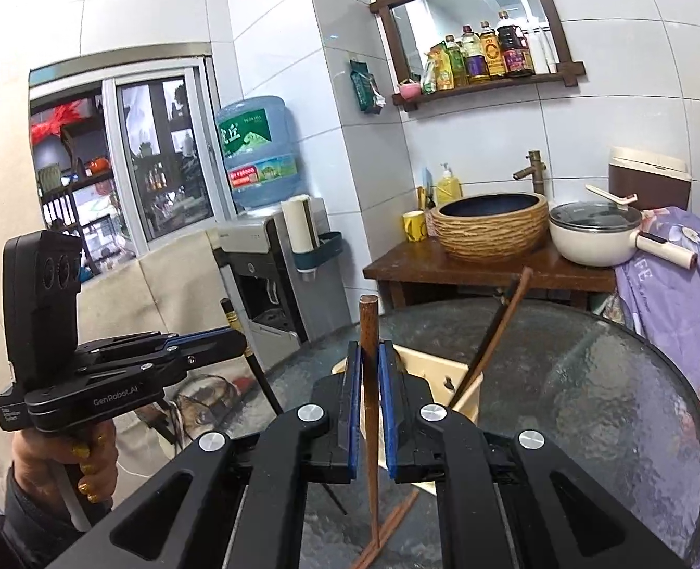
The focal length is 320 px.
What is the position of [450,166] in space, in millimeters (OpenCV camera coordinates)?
(404, -476, 1190)

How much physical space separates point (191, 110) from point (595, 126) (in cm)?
152.4

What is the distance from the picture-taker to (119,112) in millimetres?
825

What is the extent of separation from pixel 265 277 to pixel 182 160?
605 mm

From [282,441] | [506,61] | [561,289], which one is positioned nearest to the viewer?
[282,441]

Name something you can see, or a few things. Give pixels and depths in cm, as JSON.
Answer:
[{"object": "cream plastic utensil caddy", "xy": [469, 396], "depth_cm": 25.1}]

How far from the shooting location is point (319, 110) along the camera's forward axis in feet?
3.223

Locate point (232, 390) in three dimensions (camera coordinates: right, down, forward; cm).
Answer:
(-30.3, 27.2, 75.3)

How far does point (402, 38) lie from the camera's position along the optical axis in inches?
40.95

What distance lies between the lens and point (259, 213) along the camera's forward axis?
3.430ft

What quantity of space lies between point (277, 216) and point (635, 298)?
1.042 metres

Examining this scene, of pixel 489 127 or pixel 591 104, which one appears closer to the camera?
pixel 591 104

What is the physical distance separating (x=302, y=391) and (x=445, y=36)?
48.19 inches

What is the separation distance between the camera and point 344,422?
3.05 inches

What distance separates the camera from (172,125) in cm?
102.1

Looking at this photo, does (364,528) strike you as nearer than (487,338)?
No

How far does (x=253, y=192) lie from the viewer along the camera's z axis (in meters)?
1.033

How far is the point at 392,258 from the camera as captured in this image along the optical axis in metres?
1.113
